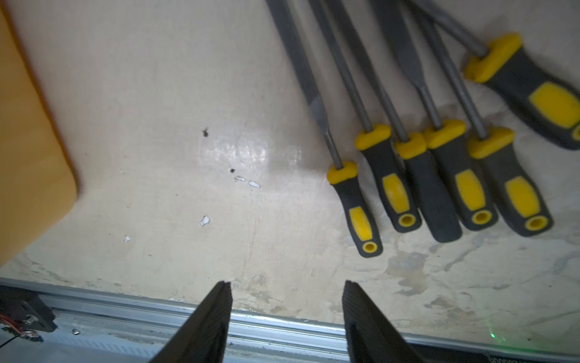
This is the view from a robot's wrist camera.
From the look of it, pixel (49, 192) is 13 centimetres from the camera.
From the look of it, pixel (197, 99) is 11 centimetres from the camera.
From the look of it, pixel (270, 351) is 23 centimetres from the camera.
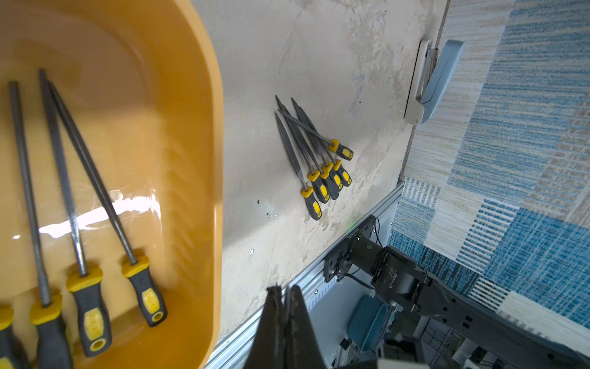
From the look of it, pixel (316, 33) is 22 centimetres from the camera.
From the look of it, pixel (372, 159) is 42 centimetres from the camera.
From the look of it, pixel (398, 268) is 37 centimetres from the camera.
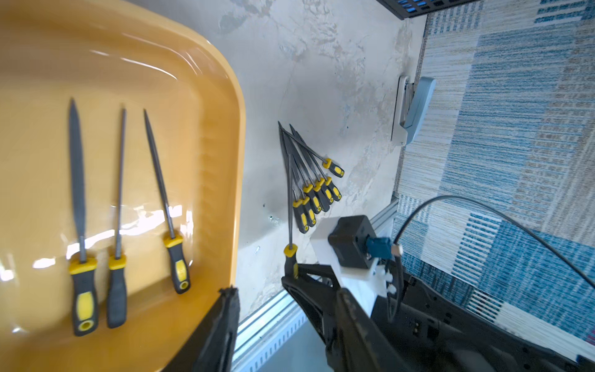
From the look of it, pixel (188, 44) is 14 centimetres from the camera.
From the look of it, pixel (343, 125) is 39 centimetres from the camera.
From the look of it, pixel (439, 177) is 63 centimetres from the camera.
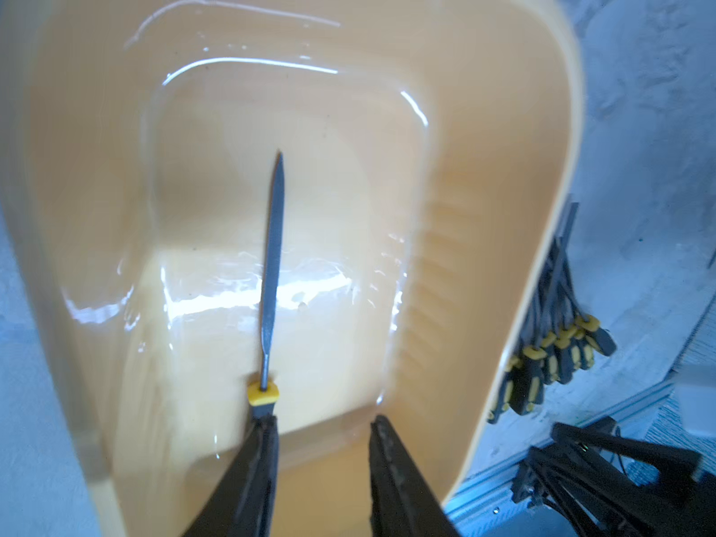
From the look of it, pixel (533, 165) is 12 centimetres from the camera.
From the look of it, pixel (495, 139) is 13 centimetres from the camera.
From the look of it, pixel (265, 506) is 7 centimetres from the camera.
